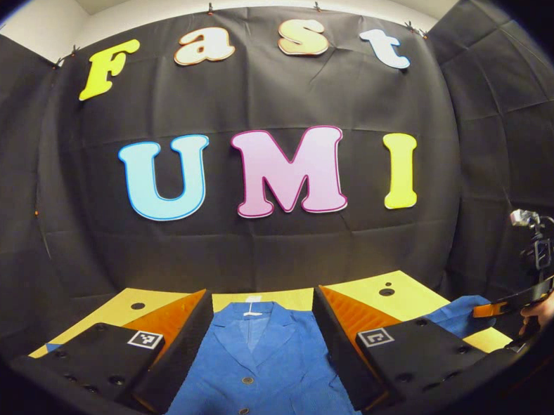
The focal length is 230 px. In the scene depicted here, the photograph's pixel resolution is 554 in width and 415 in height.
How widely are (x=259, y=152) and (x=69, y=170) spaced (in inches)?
34.10

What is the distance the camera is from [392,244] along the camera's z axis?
30.49 inches

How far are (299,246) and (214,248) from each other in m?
0.30

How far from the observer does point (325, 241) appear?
75.7cm

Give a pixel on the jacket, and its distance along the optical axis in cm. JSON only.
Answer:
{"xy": [260, 367], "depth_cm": 36.5}

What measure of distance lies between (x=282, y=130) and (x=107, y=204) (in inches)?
29.61

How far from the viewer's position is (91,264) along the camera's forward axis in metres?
0.74

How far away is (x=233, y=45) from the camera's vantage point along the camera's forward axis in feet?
1.98

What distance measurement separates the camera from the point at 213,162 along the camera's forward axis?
698 mm

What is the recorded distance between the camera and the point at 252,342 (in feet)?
1.52

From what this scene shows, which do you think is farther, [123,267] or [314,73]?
[123,267]

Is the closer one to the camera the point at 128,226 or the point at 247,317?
the point at 247,317

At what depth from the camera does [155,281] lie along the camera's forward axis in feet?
2.62

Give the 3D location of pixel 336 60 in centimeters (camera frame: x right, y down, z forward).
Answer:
(22.9, -60.0, 62.7)

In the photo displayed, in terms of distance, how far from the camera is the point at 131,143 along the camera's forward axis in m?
0.67

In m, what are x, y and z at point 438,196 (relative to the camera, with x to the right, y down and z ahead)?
(0.657, -0.039, 0.739)

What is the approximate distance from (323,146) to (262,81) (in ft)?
1.06

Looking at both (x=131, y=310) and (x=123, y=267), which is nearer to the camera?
(x=131, y=310)
